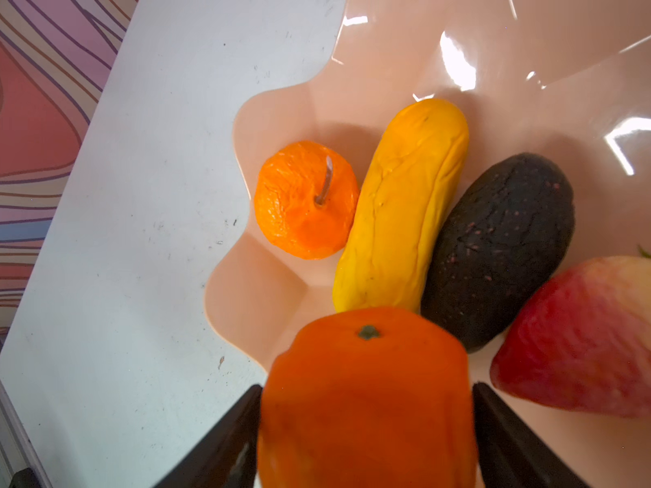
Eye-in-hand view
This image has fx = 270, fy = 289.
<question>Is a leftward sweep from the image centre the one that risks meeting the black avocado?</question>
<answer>No.</answer>
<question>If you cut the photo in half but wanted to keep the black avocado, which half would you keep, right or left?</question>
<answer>Right.</answer>
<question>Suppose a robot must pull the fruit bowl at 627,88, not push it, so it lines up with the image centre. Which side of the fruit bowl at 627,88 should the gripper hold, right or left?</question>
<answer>Left.</answer>
